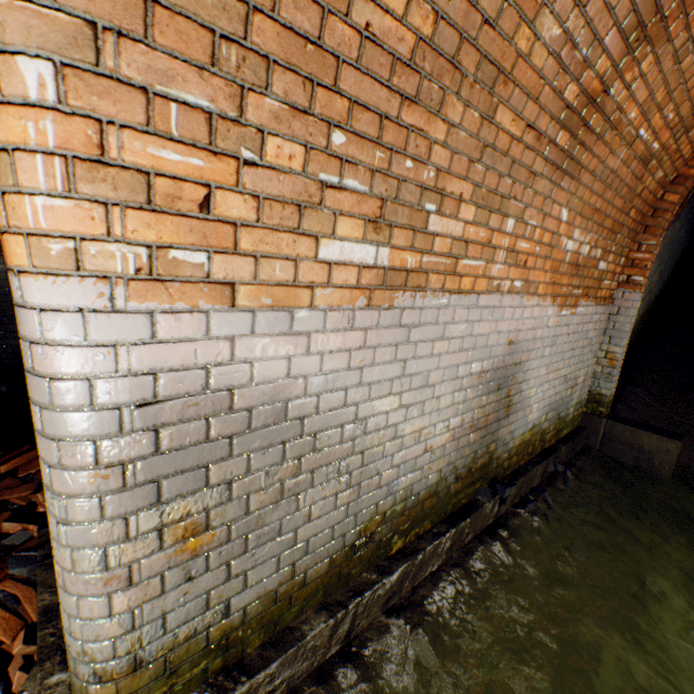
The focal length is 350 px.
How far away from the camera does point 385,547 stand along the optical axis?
6.98 ft

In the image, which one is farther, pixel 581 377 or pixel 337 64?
pixel 581 377

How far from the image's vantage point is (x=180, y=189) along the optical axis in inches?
38.0

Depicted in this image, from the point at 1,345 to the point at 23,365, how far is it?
34 cm

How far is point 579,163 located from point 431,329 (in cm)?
173

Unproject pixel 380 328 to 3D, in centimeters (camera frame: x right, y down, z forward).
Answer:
(16, -9, 164)

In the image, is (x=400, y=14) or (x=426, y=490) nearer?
(x=400, y=14)

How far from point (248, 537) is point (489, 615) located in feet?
6.03

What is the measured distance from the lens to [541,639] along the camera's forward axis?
224cm

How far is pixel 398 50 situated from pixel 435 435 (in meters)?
1.93

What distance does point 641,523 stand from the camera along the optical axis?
3510mm

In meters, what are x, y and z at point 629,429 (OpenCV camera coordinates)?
(3.35, 0.98, 4.12)

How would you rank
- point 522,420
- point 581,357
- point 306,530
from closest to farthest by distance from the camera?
point 306,530, point 522,420, point 581,357

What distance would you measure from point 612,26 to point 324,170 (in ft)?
6.18

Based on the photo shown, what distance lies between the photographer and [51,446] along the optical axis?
0.99m

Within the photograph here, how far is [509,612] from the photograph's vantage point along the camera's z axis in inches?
91.3

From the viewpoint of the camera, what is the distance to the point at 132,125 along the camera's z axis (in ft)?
2.82

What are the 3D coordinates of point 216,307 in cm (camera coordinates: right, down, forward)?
(-42, -13, 112)

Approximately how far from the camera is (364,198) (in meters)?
1.38

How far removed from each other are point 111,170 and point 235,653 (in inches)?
75.0

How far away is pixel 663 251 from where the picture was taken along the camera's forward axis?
5.56 meters

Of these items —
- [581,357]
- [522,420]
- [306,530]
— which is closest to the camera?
[306,530]

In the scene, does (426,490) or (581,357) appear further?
(581,357)
